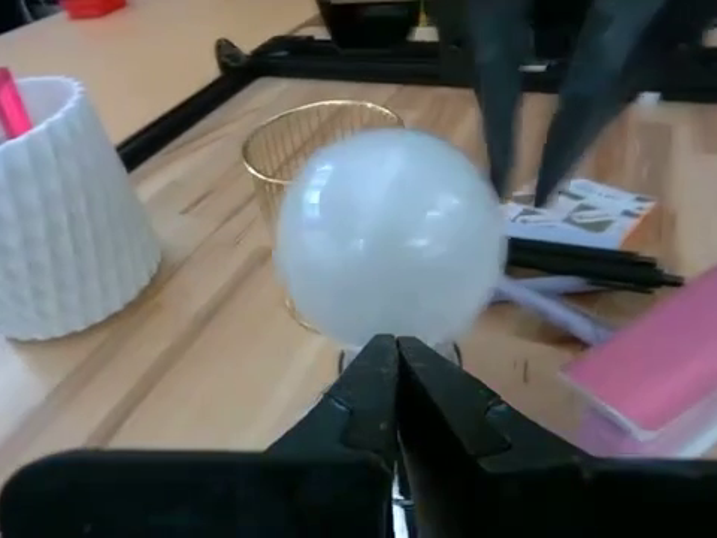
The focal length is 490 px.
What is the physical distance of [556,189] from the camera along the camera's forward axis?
127 mm

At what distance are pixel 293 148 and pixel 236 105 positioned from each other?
31.5cm

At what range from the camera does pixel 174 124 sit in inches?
19.15

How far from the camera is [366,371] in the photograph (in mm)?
84

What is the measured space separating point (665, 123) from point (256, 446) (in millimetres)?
396

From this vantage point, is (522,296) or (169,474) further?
(522,296)

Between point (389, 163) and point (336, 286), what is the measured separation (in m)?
0.03

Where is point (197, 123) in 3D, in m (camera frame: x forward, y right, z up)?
(0.507, -0.171, 0.155)

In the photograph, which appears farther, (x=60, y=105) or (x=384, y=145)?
(x=60, y=105)

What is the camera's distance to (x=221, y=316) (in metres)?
0.29

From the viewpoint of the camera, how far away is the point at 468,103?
0.46 metres

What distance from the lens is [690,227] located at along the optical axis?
0.995ft

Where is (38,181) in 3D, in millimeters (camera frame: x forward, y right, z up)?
(227, -157, 43)

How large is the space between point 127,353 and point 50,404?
0.05m

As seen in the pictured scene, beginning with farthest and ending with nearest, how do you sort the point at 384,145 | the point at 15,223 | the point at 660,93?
1. the point at 660,93
2. the point at 15,223
3. the point at 384,145

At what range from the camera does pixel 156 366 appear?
0.861 ft

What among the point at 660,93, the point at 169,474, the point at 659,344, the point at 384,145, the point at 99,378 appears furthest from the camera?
the point at 660,93

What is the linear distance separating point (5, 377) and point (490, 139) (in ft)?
0.95

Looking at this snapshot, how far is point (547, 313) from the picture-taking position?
0.25m

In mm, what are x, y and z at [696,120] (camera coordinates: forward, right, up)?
(397, 270, 119)

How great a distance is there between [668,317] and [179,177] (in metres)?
0.38

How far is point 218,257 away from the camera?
0.33 metres

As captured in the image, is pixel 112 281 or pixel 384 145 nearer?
pixel 384 145
